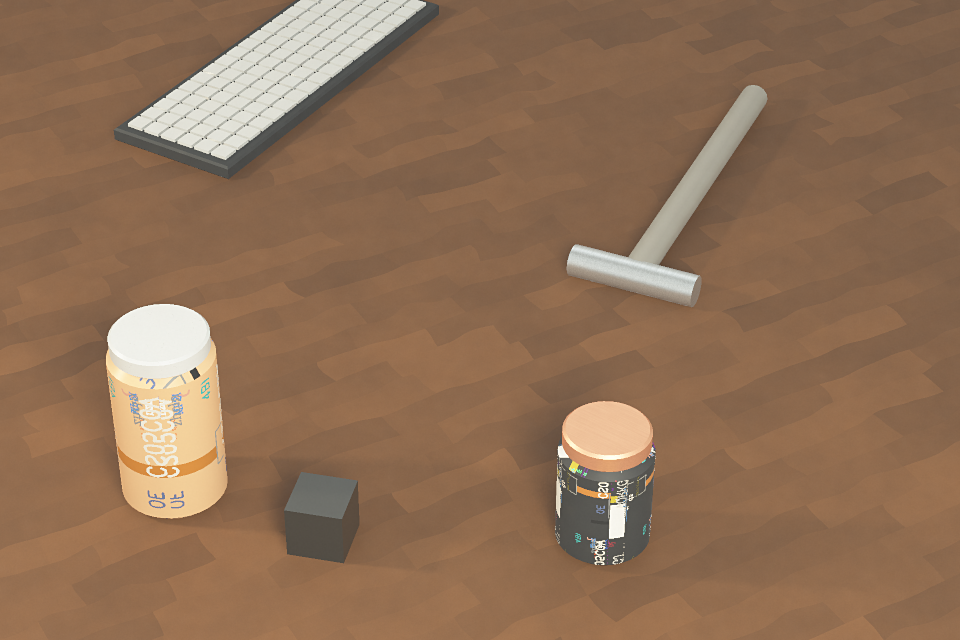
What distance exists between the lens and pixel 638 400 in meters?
1.663

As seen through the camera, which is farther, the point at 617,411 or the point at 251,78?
the point at 251,78

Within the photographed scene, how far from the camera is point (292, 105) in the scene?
1.986 m

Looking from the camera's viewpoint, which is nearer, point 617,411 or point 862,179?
point 617,411

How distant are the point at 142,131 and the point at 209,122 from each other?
0.062m

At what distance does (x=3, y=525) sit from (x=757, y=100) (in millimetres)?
827

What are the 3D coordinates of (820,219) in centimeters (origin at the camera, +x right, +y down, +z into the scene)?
(29.8, -8.8, 186.6)

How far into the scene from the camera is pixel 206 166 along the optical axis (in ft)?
6.295

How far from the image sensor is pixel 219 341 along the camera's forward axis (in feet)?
5.652

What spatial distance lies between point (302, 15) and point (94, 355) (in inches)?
21.62

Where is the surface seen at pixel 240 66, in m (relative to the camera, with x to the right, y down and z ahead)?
(-0.230, -0.243, 2.043)

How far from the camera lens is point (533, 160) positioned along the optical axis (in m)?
1.942

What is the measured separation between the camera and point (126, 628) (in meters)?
1.462

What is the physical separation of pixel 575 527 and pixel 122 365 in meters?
0.335

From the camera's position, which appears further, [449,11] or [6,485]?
[449,11]

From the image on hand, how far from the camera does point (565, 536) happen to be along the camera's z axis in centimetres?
150.8

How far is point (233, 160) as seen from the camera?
6.281ft

